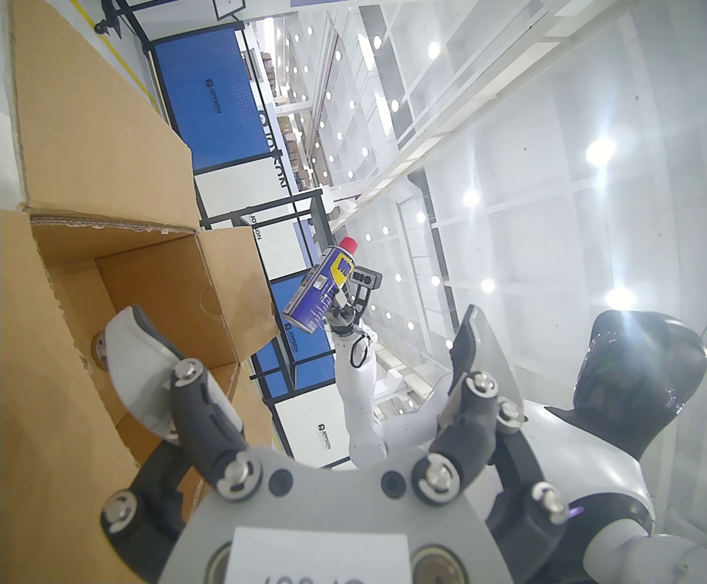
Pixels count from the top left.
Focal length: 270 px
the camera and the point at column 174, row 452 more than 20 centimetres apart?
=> no
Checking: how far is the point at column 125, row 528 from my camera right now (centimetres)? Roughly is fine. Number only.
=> 6
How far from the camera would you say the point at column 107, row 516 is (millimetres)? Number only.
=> 63
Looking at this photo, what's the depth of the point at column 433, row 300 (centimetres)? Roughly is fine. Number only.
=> 680
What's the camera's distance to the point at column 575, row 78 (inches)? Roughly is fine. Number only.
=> 124
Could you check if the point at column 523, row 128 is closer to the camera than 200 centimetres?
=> no
